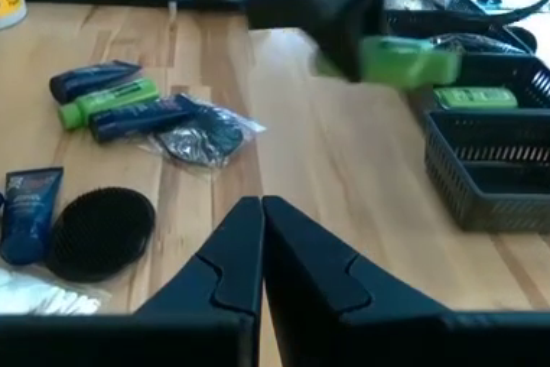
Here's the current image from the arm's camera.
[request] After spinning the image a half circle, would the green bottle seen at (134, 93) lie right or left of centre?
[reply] Right.
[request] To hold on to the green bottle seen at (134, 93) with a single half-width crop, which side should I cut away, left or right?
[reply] Right.
